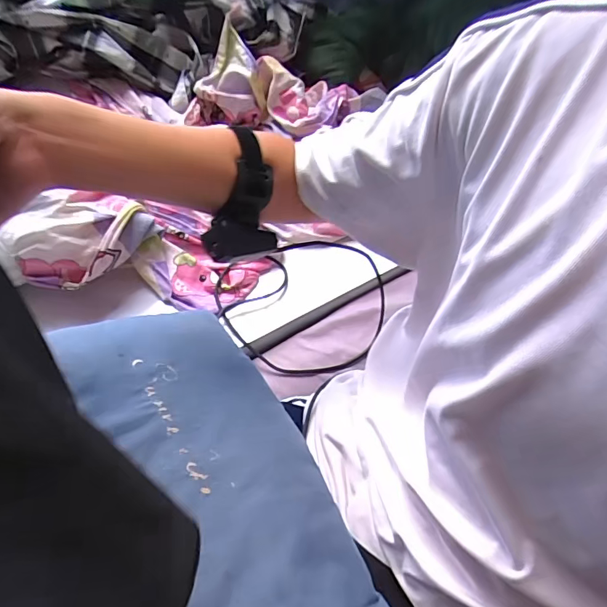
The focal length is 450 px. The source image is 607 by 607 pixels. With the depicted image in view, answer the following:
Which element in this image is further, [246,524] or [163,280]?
[163,280]

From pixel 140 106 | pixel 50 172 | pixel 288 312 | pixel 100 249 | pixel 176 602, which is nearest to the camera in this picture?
pixel 176 602

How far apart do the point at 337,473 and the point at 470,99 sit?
34.3cm

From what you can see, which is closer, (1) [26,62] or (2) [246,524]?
(2) [246,524]

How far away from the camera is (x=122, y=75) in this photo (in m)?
0.679

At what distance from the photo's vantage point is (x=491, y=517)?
11.60 inches

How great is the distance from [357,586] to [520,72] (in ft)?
1.197

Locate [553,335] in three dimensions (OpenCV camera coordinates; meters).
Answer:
(0.116, 0.015, 0.207)

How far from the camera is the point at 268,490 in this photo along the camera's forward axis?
0.352 meters

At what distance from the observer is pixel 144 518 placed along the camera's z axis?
19.6 centimetres

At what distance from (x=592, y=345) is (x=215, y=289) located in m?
0.506

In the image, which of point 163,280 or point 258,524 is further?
point 163,280

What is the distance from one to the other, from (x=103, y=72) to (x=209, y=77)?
157 mm

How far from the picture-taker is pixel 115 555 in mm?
182

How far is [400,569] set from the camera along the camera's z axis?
36.2 centimetres

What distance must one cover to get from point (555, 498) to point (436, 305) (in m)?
0.186

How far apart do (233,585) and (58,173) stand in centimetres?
30.0

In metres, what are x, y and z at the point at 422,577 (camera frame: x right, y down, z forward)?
(0.092, 0.212, 0.344)

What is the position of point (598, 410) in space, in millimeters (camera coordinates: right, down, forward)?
(129, 47, 194)

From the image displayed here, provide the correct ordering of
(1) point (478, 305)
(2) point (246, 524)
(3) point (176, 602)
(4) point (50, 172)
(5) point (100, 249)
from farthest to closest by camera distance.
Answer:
1. (5) point (100, 249)
2. (2) point (246, 524)
3. (4) point (50, 172)
4. (1) point (478, 305)
5. (3) point (176, 602)

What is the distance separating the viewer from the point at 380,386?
44.8 cm

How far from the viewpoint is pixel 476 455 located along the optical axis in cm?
28.8

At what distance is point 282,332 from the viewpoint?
61.9cm
